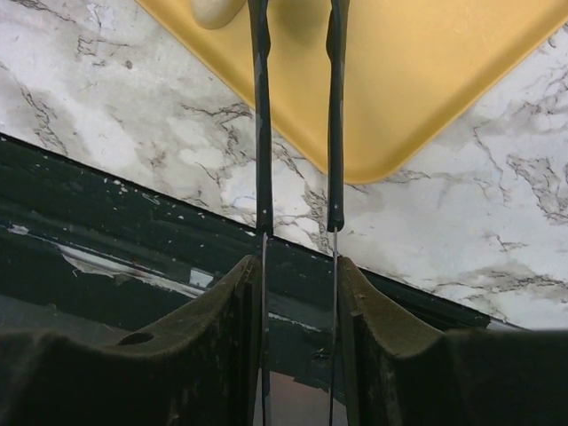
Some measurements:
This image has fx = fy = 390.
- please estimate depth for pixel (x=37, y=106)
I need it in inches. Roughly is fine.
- 9 in from the camera.
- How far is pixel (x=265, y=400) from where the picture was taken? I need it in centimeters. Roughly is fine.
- Close to 34 cm.
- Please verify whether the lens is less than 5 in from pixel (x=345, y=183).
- no
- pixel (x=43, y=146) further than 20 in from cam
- no
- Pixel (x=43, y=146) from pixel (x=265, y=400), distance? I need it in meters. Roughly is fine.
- That's roughly 0.26 m.
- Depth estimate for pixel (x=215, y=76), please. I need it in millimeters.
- 223 mm.
